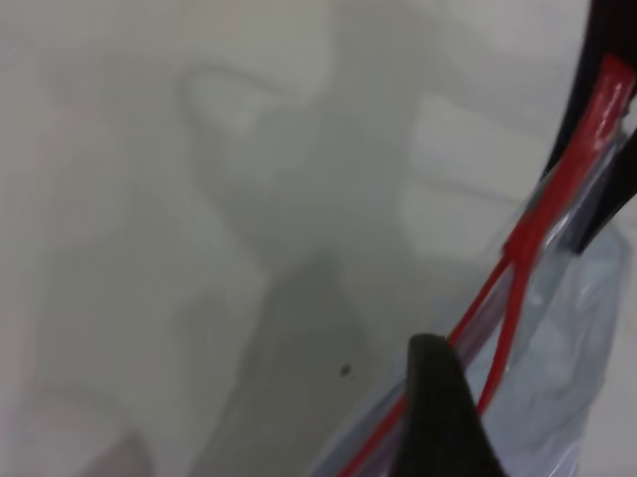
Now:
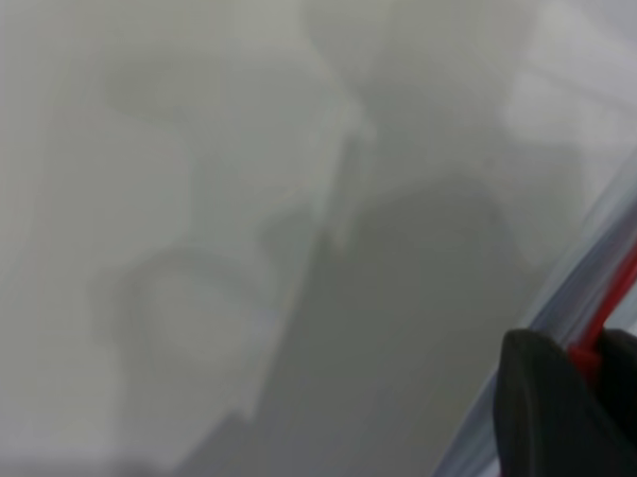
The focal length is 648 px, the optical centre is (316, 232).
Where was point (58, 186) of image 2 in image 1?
out of view
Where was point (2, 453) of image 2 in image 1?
out of view
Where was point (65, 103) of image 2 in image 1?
out of view
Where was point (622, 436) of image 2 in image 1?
on the gripper
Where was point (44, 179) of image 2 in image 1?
out of view
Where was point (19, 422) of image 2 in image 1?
out of view
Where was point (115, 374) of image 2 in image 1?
out of view
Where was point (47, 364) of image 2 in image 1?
out of view
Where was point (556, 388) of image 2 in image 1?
on the gripper
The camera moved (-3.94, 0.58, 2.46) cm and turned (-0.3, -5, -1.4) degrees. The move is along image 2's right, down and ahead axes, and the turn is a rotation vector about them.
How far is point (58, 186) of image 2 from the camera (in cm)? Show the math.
In image 1: out of view, so can't triangulate
Depth: about 22.7 cm
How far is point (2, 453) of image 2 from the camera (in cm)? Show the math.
In image 1: out of view, so can't triangulate
Depth: about 20.1 cm
